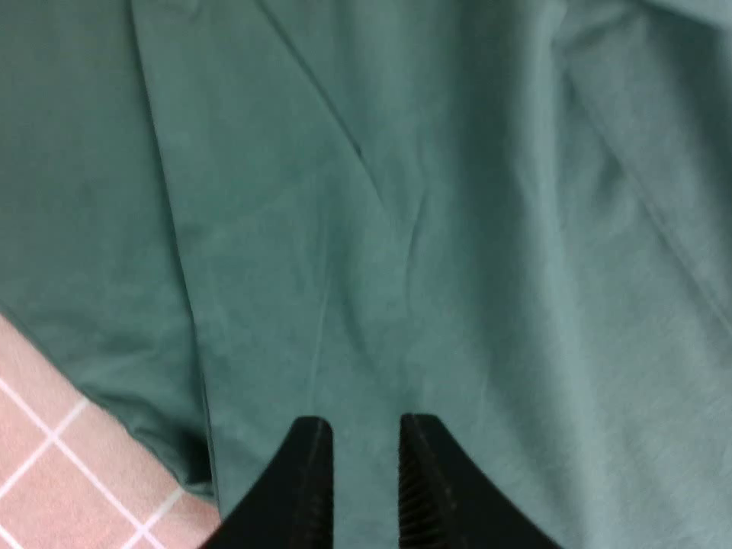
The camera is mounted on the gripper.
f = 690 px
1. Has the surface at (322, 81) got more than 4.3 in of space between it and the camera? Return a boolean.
true
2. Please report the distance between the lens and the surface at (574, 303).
It's roughly 0.255 m from the lens.
